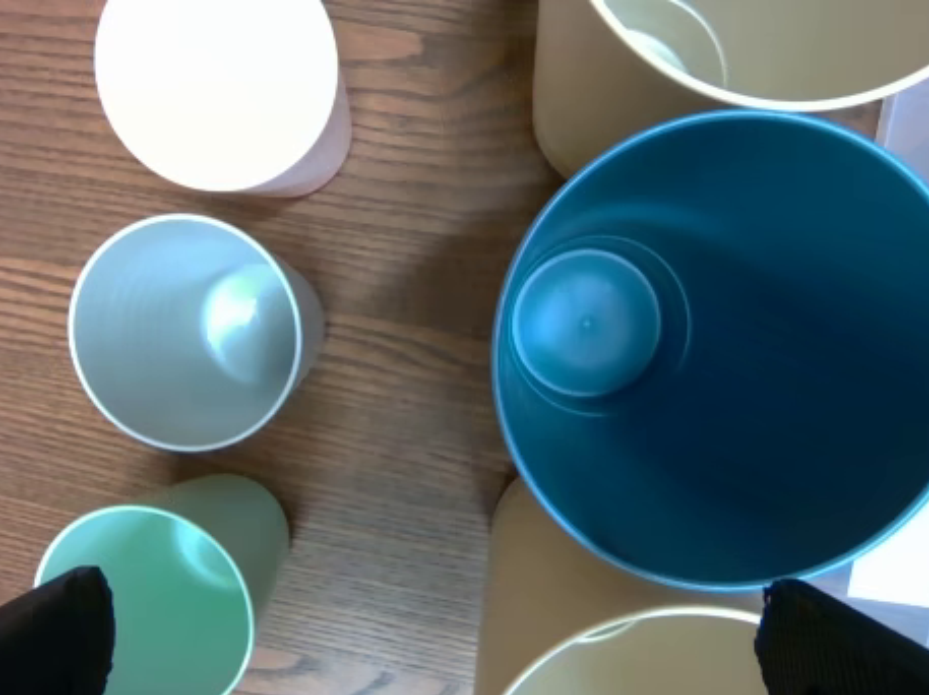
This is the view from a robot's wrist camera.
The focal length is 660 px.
Identify whether the big blue cup at <738, 332> is left or right of the gripper in the image.
[A] left
[B] right
B
How far is the mint cup at <188, 549> in front of your fingers, counting only the gripper's forward direction?
[A] 0.095 m
[B] 0.492 m
[C] 0.165 m
[D] 0.285 m
C
What's the sideways correction so the jaws line up with the mint cup at <188, 549>?
[A] right: 0.117 m
[B] left: 0.117 m
B
Looking down the gripper's axis, how far ahead of the tips is the big blue cup at <738, 332>?
[A] 0.239 m
[B] 0.454 m
[C] 0.862 m
[D] 0.126 m
D
